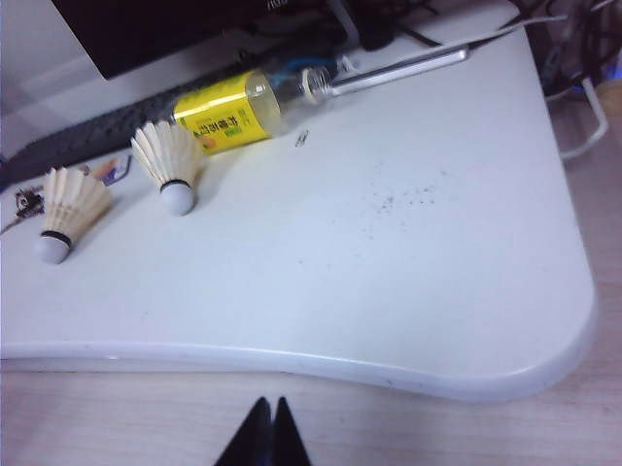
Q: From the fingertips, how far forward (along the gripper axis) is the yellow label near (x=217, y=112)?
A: 356 mm
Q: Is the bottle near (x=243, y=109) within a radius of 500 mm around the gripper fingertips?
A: yes
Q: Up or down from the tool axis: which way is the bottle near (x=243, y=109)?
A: down
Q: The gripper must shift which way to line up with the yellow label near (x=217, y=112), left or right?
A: left
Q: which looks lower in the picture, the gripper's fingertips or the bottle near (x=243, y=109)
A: the gripper's fingertips
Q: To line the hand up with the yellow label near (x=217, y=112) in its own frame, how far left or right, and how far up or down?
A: left 93 mm, then down 42 mm
